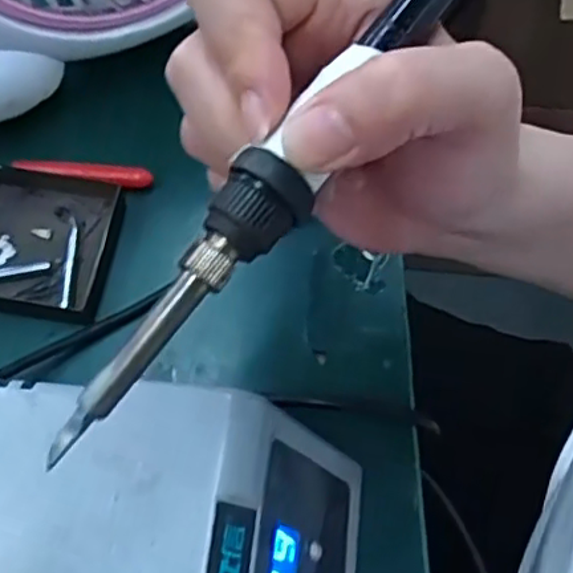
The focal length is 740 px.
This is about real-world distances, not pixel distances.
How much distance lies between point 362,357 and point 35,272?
160 millimetres

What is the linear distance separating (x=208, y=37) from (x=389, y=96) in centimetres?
5.5

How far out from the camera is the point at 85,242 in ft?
1.187

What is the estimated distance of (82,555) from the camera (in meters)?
0.221

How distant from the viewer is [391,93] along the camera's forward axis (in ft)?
0.562

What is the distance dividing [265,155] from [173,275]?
186 millimetres

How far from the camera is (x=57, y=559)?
0.221 metres

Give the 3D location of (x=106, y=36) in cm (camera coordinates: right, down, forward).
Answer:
(-9.3, -12.9, 37.7)

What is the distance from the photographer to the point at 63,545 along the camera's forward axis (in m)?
0.223

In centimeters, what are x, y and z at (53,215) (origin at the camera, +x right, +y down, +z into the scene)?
(-11.6, -3.5, 36.7)

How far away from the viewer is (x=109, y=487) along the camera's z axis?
0.229m

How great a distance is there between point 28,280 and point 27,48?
0.114 m

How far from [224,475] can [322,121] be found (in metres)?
0.113

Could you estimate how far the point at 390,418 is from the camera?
0.324m

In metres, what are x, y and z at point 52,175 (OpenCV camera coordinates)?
(-0.118, -0.056, 0.371)

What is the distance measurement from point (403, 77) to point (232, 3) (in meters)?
0.050

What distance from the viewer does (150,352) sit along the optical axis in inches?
7.12

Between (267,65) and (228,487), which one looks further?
(228,487)

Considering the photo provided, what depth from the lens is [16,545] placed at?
22.3 centimetres
